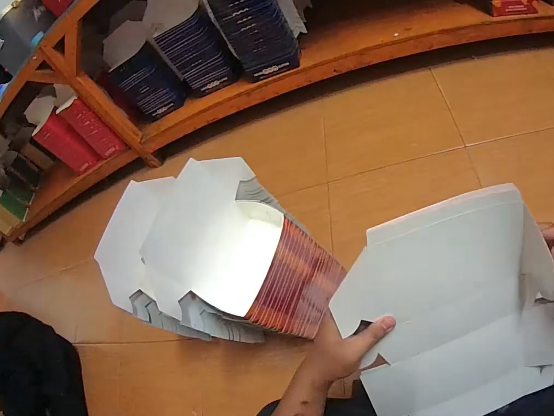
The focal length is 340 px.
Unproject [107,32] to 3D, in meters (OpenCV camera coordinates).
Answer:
(-0.767, -0.736, 1.167)

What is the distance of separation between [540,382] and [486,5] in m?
1.103

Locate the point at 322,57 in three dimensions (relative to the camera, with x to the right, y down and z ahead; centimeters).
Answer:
(13.3, -51.5, 106.7)

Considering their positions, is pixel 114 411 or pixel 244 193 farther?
pixel 114 411

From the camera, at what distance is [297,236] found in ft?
1.825

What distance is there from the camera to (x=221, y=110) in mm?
1242

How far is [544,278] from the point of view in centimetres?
30.5

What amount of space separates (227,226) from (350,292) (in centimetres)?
30.0

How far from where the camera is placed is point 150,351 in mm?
938

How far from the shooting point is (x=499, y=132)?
774mm

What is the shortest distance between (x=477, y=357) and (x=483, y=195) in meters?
0.227

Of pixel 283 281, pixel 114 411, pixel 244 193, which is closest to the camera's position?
pixel 283 281

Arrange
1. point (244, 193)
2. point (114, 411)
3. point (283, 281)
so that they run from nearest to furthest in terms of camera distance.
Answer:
point (283, 281), point (244, 193), point (114, 411)

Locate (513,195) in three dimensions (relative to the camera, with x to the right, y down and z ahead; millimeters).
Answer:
(233, -16, 276)

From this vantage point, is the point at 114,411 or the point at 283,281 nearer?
the point at 283,281

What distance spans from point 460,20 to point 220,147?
990 mm

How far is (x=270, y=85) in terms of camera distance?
113.0 cm

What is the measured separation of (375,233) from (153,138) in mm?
1328

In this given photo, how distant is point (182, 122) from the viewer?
4.463 feet

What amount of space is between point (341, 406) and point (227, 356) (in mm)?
502

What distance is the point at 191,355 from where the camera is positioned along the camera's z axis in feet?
2.809

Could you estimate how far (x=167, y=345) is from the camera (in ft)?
3.025
